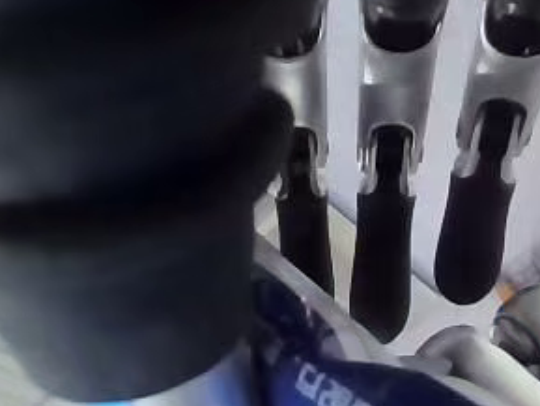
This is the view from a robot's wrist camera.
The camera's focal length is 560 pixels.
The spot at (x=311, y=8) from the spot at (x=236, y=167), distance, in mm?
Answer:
around 20 millimetres
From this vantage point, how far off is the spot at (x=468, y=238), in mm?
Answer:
around 144 millimetres
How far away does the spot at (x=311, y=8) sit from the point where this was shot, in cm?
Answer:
around 6.9 centimetres
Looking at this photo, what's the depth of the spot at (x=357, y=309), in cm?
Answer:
around 14.7 centimetres
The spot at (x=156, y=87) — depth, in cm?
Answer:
around 5.6 centimetres
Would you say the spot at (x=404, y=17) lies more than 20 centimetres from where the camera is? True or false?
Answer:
false
